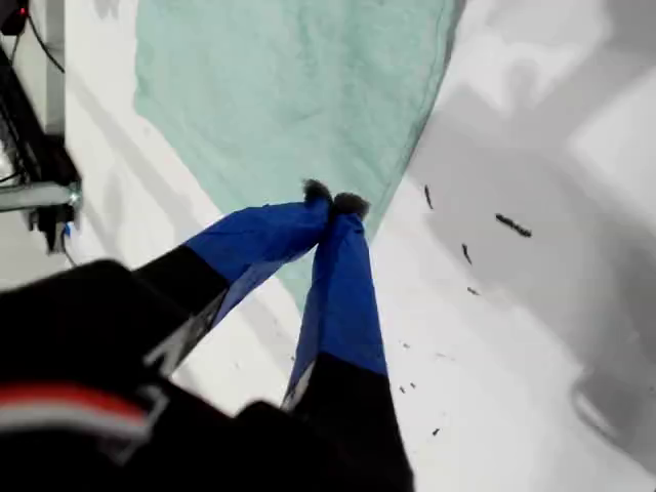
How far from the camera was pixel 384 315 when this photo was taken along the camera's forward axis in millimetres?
240

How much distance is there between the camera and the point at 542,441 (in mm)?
198

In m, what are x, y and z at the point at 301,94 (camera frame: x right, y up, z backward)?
(-0.012, 0.076, -0.251)

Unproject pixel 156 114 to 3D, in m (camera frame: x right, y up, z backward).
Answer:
(-0.124, 0.097, -0.372)

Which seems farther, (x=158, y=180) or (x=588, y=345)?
(x=158, y=180)

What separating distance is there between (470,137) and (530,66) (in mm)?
31

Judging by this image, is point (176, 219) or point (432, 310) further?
point (176, 219)

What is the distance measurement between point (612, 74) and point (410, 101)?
0.072 meters

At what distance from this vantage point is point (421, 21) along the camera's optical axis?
18.6 centimetres

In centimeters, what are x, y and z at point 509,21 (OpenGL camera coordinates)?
(6.0, 7.3, -16.4)

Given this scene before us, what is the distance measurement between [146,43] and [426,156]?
0.245 m

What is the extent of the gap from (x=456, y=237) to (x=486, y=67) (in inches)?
2.52

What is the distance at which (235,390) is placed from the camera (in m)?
0.392

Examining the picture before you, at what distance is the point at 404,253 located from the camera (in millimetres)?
221

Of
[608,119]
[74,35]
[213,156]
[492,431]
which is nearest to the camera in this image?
[608,119]

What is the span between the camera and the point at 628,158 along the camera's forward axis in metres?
0.152

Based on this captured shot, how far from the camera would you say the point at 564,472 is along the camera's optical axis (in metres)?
0.195

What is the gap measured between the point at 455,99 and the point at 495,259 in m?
0.062

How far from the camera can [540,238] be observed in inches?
6.96

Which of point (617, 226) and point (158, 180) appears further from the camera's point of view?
point (158, 180)

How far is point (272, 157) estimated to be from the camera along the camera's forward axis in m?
0.284

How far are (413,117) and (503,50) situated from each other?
0.139 feet

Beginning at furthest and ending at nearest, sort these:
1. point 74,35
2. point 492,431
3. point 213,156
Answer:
1. point 74,35
2. point 213,156
3. point 492,431
